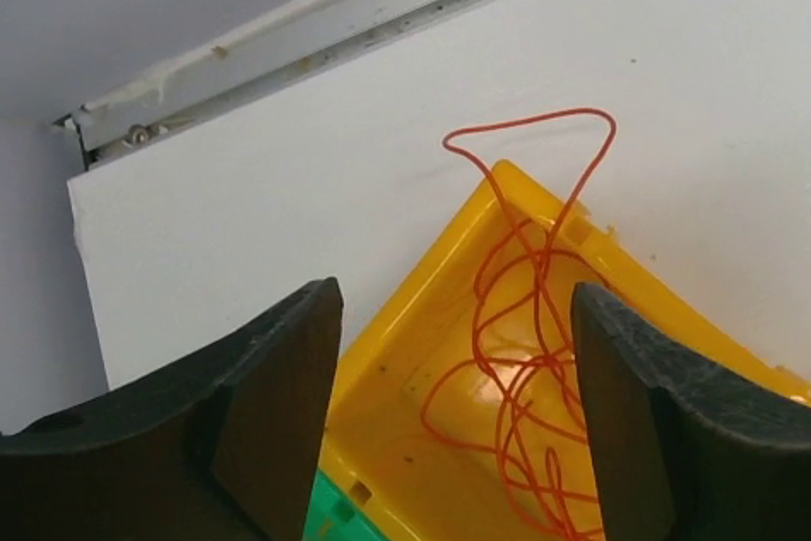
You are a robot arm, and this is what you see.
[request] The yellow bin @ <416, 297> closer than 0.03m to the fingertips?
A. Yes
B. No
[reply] B
